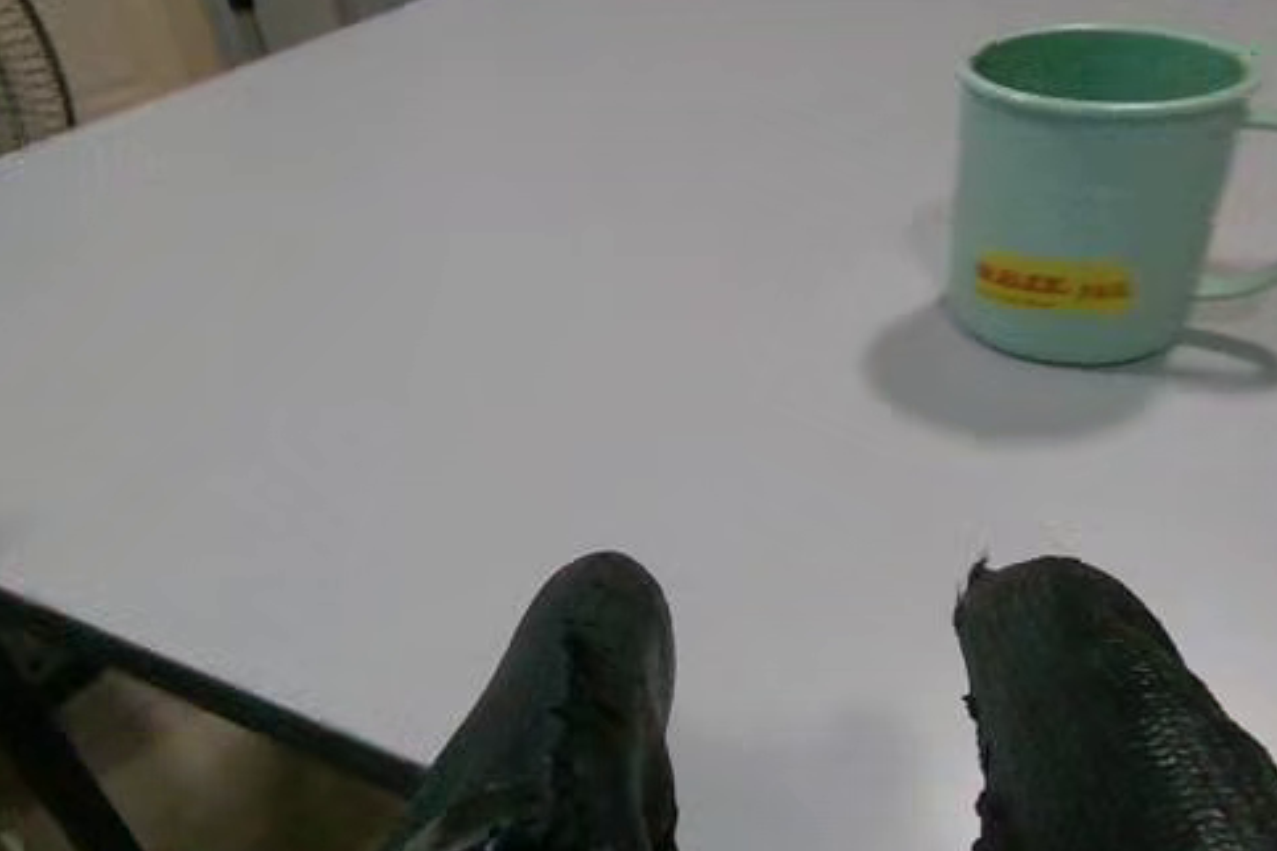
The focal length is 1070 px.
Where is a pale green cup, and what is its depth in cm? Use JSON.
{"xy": [1098, 130], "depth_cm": 26.8}
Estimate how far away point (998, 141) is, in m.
0.28
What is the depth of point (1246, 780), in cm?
6.3
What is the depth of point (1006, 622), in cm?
8.7
